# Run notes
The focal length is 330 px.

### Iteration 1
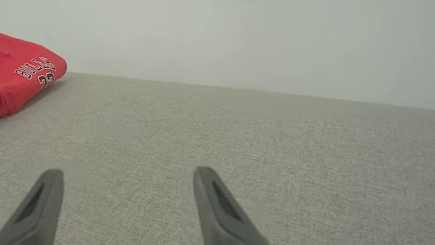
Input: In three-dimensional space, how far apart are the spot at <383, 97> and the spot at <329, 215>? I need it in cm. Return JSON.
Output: {"estimate_cm": 38.8}
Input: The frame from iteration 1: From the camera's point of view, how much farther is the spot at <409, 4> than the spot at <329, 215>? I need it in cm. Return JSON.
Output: {"estimate_cm": 28.3}
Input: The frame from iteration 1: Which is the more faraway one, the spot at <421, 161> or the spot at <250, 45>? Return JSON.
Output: {"estimate": "spot at <250, 45>"}

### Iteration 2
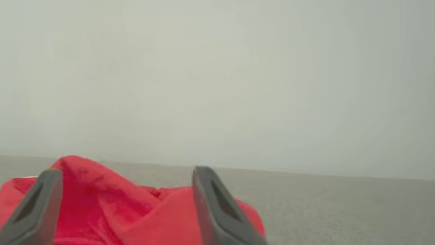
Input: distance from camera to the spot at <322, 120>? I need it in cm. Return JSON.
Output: {"estimate_cm": 58.3}

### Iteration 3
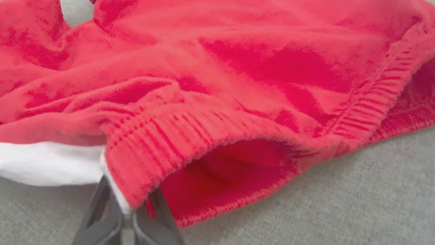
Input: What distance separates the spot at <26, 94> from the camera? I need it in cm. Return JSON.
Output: {"estimate_cm": 17.5}
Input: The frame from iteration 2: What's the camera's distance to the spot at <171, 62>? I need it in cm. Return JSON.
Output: {"estimate_cm": 55.2}

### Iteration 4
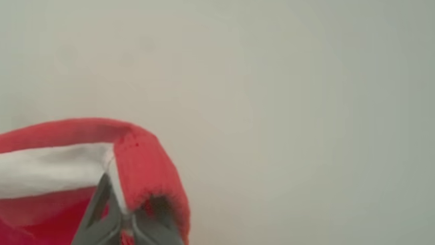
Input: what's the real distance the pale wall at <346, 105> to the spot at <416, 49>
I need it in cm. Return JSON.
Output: {"estimate_cm": 5.0}
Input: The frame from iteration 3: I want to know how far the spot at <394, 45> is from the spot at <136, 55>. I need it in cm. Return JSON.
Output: {"estimate_cm": 13.9}
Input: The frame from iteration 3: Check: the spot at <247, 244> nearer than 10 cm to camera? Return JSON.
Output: {"estimate": false}
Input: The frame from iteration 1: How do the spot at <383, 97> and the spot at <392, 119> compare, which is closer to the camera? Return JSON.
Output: {"estimate": "spot at <392, 119>"}
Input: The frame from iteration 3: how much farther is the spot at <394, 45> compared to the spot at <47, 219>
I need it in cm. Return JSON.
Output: {"estimate_cm": 5.7}
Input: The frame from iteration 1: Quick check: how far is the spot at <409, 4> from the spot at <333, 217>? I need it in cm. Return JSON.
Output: {"estimate_cm": 38.8}
